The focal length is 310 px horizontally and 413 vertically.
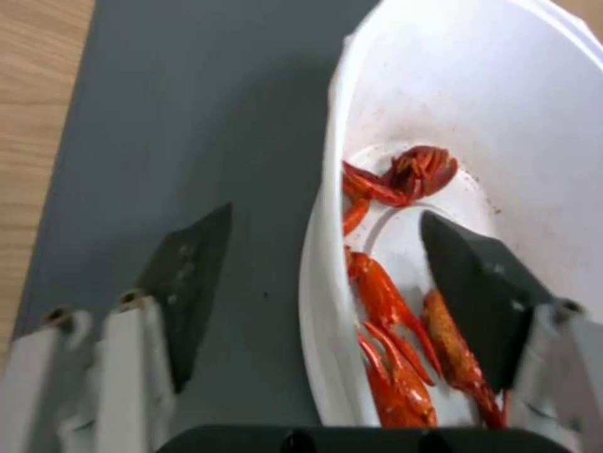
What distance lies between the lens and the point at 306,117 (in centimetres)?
22.6

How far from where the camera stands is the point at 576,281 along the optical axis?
0.197 metres

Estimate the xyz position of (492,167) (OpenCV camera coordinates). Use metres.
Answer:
(0.134, -0.032, 0.214)

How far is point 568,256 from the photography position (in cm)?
20.0

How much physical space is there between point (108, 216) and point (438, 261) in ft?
0.557

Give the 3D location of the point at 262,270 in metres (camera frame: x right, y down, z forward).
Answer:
(-0.024, 0.020, 0.188)

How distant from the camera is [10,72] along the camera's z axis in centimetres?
17.2

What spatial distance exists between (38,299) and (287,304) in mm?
128

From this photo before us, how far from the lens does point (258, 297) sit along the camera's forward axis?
18.3 centimetres

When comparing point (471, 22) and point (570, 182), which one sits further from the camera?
point (570, 182)

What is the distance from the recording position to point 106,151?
0.577 ft

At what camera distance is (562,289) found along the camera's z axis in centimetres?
20.2

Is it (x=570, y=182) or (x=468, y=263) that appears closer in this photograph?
(x=468, y=263)

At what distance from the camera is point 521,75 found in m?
0.185

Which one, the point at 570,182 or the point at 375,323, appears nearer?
the point at 375,323

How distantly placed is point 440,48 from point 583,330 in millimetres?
137

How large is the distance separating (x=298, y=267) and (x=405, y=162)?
0.086 m
